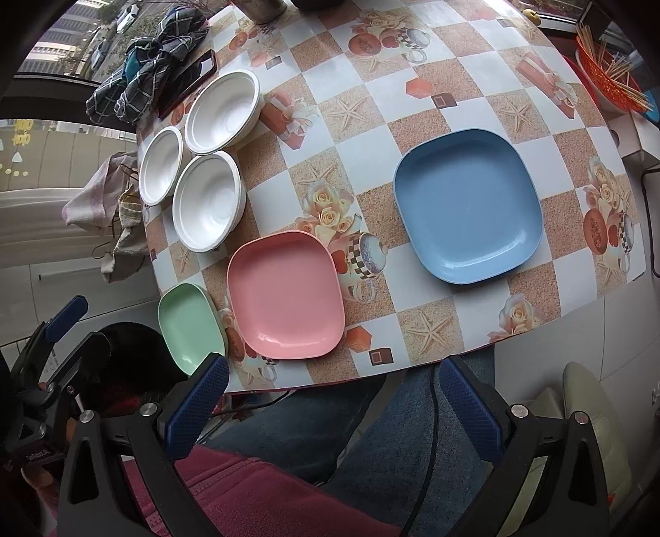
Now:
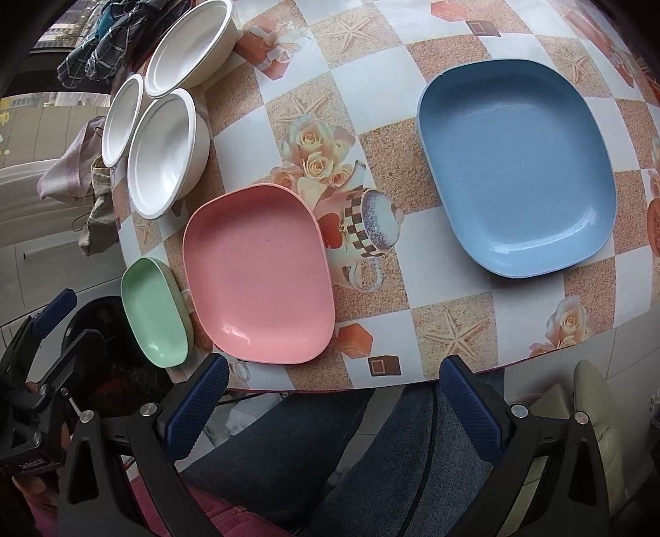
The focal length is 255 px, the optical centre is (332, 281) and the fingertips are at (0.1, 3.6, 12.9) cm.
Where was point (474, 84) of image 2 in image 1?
[433, 153]
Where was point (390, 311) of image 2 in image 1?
[382, 315]
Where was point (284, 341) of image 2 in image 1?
[306, 342]
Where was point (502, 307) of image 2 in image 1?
[461, 306]
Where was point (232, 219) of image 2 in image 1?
[267, 255]
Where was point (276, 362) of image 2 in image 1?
[300, 357]
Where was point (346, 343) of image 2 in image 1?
[352, 341]
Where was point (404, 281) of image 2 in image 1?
[390, 294]
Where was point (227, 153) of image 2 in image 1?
[259, 204]
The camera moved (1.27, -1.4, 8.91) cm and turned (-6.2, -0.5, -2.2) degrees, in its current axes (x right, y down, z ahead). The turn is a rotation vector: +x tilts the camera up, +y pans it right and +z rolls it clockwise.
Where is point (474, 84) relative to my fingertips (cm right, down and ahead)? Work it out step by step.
Same point in image 1: (433, 153)
Lens distortion: too large to triangulate
Depth ≈ 11.5 cm
Right of the camera ≈ 9.8 cm
Down from the camera ≈ -13.5 cm
From the fingertips = (right, down, depth) - fingertips = (9.8, -13.5, 11.5) - (0.1, 3.6, 12.9) = (9.7, -17.1, -1.4) cm
Would the fingertips close on that exact spot? no
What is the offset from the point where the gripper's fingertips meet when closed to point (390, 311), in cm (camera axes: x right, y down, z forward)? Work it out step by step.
Same point in image 1: (382, 315)
Lens distortion: small
With the camera's turn undone = (382, 315) rotated by (6.2, 0.5, 2.2) degrees = (383, 289)
Parallax in y = 289 - 311 = -22 px
Pixels from centre = 289 - 281 = 8 px
Depth = (focal length * move down - pixels from centre * move ahead) / parallax = (255 * (-1.4) - 8 * 8.91) / (-22) = (-357 - 71.28) / (-22) = -428.28 / (-22) = 19.5 cm
Right of the camera ≈ 4.6 cm
Down from the camera ≈ 2.4 cm
From the fingertips = (right, down, depth) - fingertips = (4.6, 2.4, 19.5) - (0.1, 3.6, 12.9) = (4.5, -1.2, 6.6) cm
Would the fingertips close on that exact spot? no
